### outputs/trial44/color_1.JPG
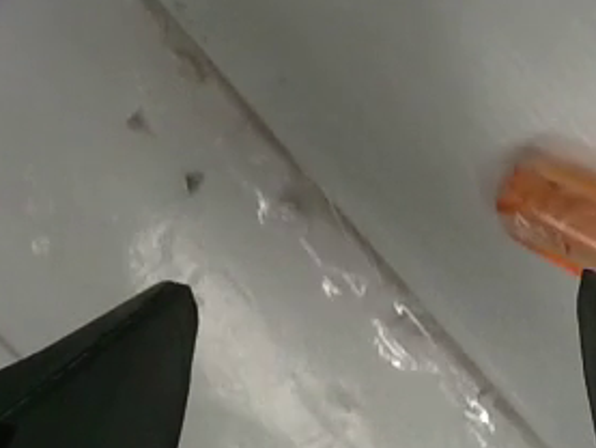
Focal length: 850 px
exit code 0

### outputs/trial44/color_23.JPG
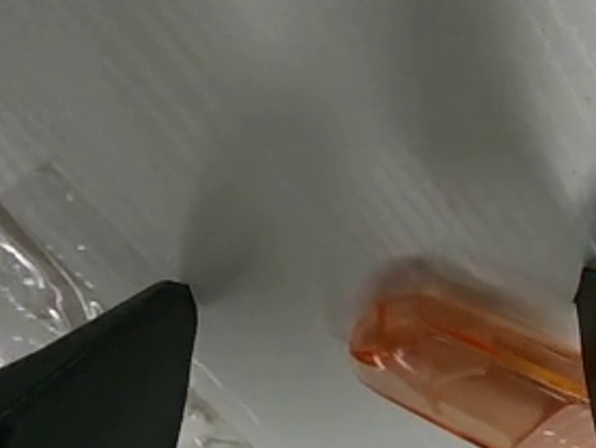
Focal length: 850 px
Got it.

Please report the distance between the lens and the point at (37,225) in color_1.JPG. It's about 25.5cm away.
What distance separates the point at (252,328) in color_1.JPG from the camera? The point at (252,328) in color_1.JPG sits about 24.4cm away.
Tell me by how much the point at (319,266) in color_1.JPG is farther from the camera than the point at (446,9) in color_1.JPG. It's 4.6cm farther away.
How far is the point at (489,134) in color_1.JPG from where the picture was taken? About 19.1cm.
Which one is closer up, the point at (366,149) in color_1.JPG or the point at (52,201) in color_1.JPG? Should be the point at (366,149) in color_1.JPG.
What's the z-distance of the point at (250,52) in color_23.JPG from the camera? It's roughly 12.6cm from the lens.
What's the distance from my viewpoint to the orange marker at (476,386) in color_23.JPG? The camera is 14.8cm from the orange marker at (476,386) in color_23.JPG.
